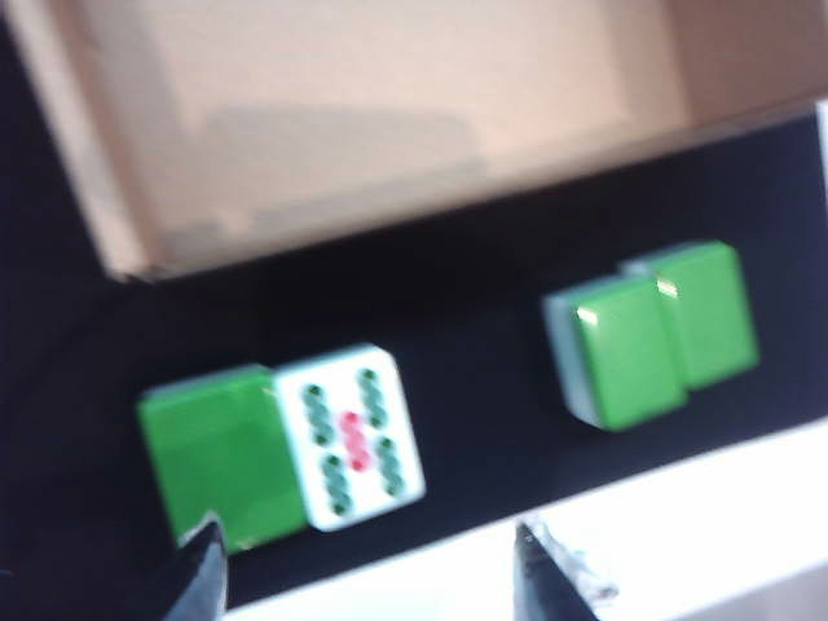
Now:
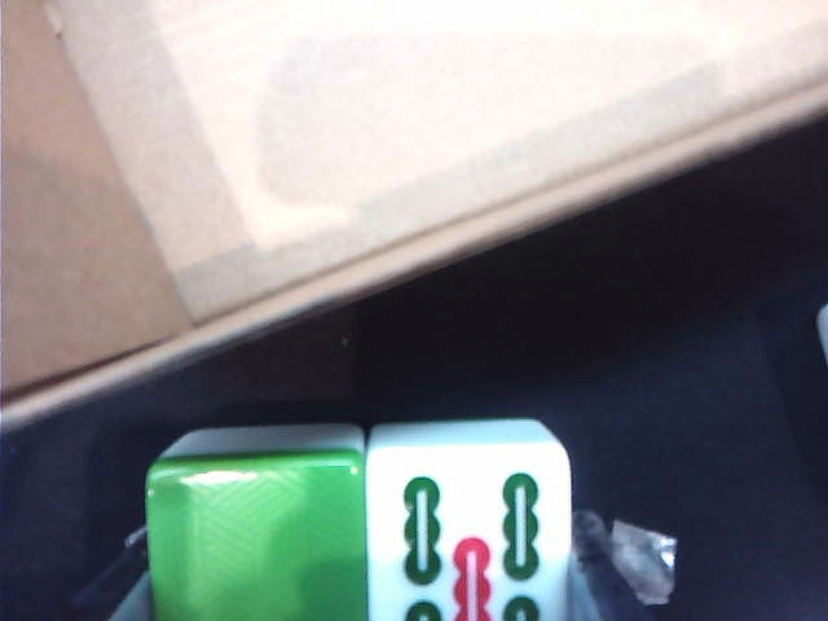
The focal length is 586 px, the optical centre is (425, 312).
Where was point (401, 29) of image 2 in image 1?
[320, 102]
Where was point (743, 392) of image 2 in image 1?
[497, 337]
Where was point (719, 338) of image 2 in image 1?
[486, 305]
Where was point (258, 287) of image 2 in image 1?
[214, 246]
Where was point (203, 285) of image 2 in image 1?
[177, 241]
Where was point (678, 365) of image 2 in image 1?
[463, 318]
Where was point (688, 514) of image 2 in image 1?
[464, 407]
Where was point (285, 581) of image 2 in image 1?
[234, 413]
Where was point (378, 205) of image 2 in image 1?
[296, 204]
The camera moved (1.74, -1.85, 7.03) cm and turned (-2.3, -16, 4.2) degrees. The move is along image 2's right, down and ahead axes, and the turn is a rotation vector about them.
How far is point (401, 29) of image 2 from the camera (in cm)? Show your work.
In image 1: (320, 102)
Lens distortion: small
Without the rotation = (320, 102) rotated by (2.3, 16, -4.2) degrees = (468, 80)
Parallax in x = 468 − 401 = 67 px
Pixels from centre = 468 − 425 = 43 px
Depth = (focal length × move right − pixels from centre × move ahead) ÷ parallax = (586 × 1.74 − 43 × 7.03) ÷ 67 = (1019.64 − 302.29) ÷ 67 = 717.35 ÷ 67 = 10.7 cm
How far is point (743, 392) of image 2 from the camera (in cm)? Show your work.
In image 1: (497, 337)
Lens distortion: small
Without the rotation = (497, 337) rotated by (2.3, 16, -4.2) degrees = (674, 302)
Parallax in y = 302 − 392 = -90 px
Pixels from centre = 302 − 312 = -10 px
Depth = (focal length × move down − pixels from centre × move ahead) ÷ parallax = (586 × (-1.85) − (-10) × 7.03) ÷ (-90) = (-1084.1 − (-70.3)) ÷ (-90) = -1013.8 ÷ (-90) = 11.3 cm
